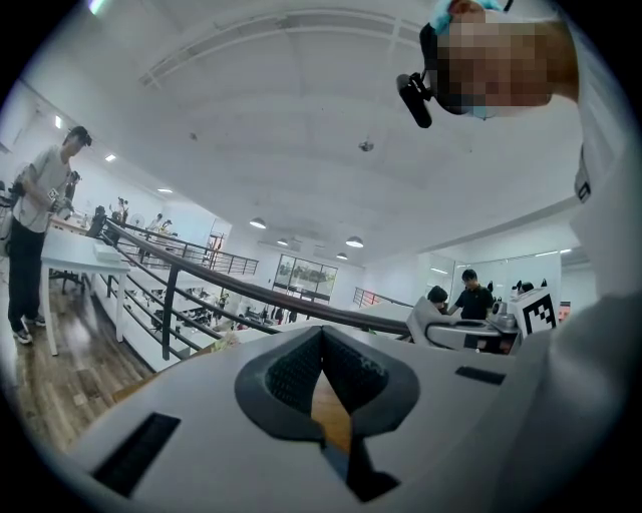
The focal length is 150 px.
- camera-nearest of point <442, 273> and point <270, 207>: point <442, 273>
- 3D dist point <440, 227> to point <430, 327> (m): 3.03
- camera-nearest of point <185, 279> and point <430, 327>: point <430, 327>
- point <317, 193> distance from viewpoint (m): 4.05
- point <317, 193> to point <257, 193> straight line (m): 1.97
